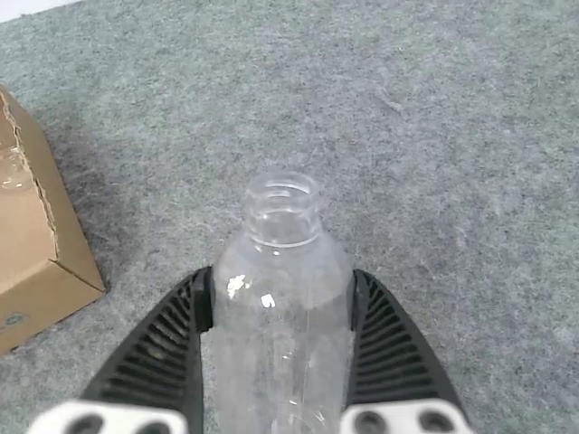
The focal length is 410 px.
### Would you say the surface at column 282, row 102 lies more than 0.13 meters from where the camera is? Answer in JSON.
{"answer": true}

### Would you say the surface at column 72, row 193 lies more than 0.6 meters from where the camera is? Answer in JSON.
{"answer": false}

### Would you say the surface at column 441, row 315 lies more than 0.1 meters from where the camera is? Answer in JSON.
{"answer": true}

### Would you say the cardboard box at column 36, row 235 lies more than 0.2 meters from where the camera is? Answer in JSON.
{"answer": true}

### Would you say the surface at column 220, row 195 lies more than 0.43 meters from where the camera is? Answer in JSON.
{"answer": false}

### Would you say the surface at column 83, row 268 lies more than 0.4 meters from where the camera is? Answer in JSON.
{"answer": false}

